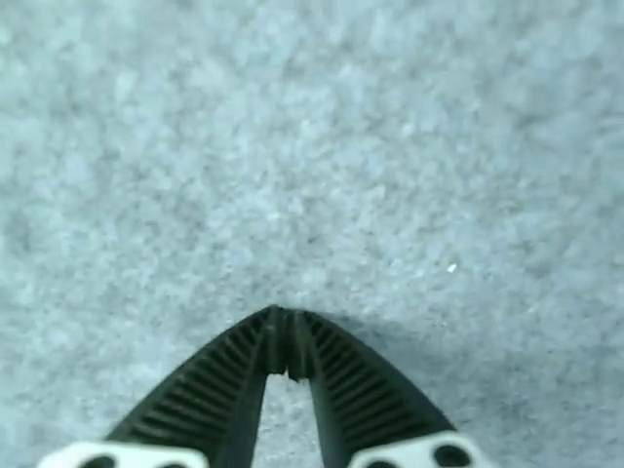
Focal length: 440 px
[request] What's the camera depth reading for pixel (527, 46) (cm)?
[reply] ~8.2 cm.
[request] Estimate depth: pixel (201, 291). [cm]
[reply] ~10.9 cm.
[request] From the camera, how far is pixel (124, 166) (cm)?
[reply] ~9.3 cm.
